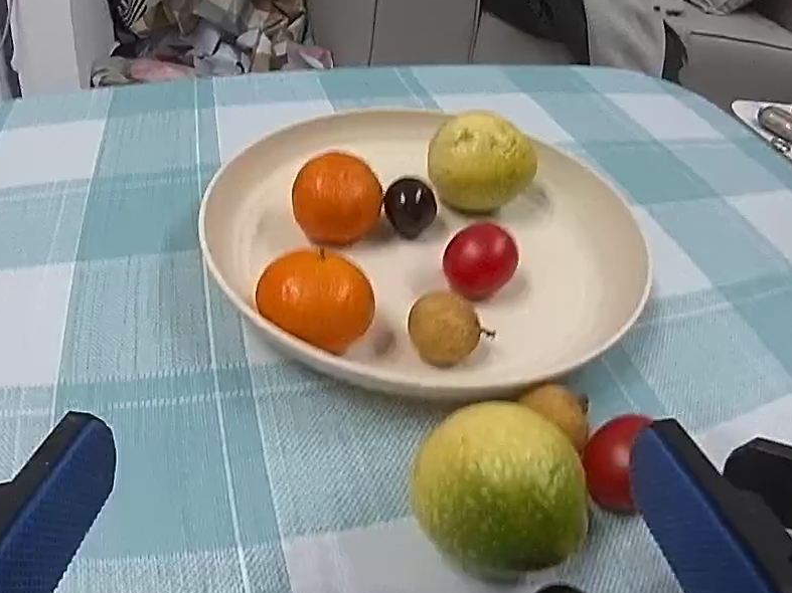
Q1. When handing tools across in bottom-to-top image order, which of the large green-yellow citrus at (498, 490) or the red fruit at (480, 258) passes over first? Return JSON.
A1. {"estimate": "the large green-yellow citrus"}

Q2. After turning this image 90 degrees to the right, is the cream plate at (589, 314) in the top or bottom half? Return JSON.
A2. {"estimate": "bottom"}

